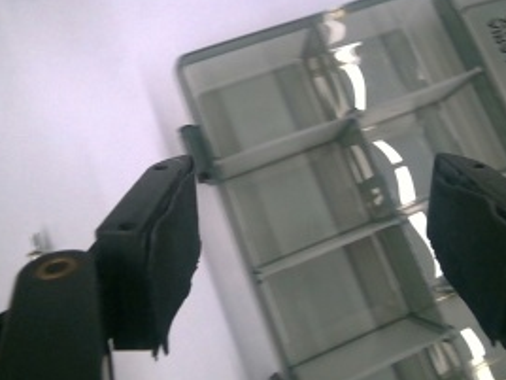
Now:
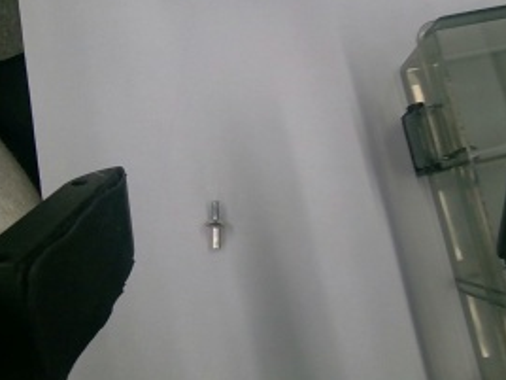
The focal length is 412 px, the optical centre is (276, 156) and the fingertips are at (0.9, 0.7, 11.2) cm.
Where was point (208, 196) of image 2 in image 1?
[29, 229]
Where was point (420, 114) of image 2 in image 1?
[188, 134]
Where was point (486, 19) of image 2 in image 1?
[230, 50]
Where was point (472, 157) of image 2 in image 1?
[222, 166]
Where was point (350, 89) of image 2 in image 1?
[149, 113]
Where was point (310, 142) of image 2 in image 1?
[118, 167]
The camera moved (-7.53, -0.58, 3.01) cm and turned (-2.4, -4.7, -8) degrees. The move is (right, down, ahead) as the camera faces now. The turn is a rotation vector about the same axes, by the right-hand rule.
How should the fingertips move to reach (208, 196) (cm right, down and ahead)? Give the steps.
Match in image 1: (29, 229)
Lens distortion: small
Without the rotation = (29, 229) rotated by (2.4, 4.7, 8) degrees = (68, 178)
Parallax in x = 68 - 208 = -140 px
Pixels from centre = 68 - 276 = -208 px
Depth = (focal length * move right - pixels from centre * move ahead) / parallax = (412 * (-7.53) - (-208) * 3.01) / (-140) = (-3102.36 - (-626.08)) / (-140) = -2476.28 / (-140) = 17.7 cm
Right of the camera = (x - centre x) * depth / focal length = (208 - 276) * 17.7 / 412 = -2.9 cm
Down from the camera = (y - centre y) * depth / focal length = (196 - 156) * 17.7 / 412 = 1.7 cm
Offset = (right, down, depth) - fingertips = (-2.9, 1.7, 17.7) - (0.9, 0.7, 11.2) = (-3.8, 1.0, 6.5) cm
Would the fingertips close on that exact spot? no
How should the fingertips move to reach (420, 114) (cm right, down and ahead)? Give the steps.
Match in image 1: (188, 134)
Lens distortion: small
Without the rotation = (188, 134) rotated by (2.4, 4.7, 8) degrees = (227, 108)
Parallax in x = 227 - 420 = -193 px
Pixels from centre = 227 - 276 = -49 px
Depth = (focal length * move right - pixels from centre * move ahead) / parallax = (412 * (-7.53) - (-49) * 3.01) / (-193) = (-3102.36 - (-147.49)) / (-193) = -2954.87 / (-193) = 15.3 cm
Right of the camera = (x - centre x) * depth / focal length = (420 - 276) * 15.3 / 412 = 5.3 cm
Down from the camera = (y - centre y) * depth / focal length = (114 - 156) * 15.3 / 412 = -1.6 cm
Offset = (right, down, depth) - fingertips = (5.3, -1.6, 15.3) - (0.9, 0.7, 11.2) = (4.4, -2.3, 4.1) cm
Would the fingertips close on that exact spot? no
